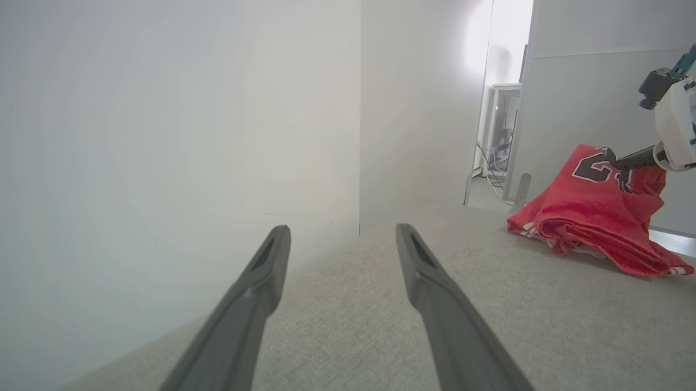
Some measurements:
The point at [505, 253] — depth? (Unit: mm) Tell me briefly.

Depth: 314 millimeters.

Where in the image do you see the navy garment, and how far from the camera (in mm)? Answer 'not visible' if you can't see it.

not visible

Where in the image do you see the garment, and how far from the camera (in mm)? Answer 'not visible' if you can't see it.

[592, 228], 298 millimeters

I'm trying to tell which is farther from the camera, the point at [272, 206] or the point at [334, 267]. Tell me briefly.

I'd go with the point at [272, 206].

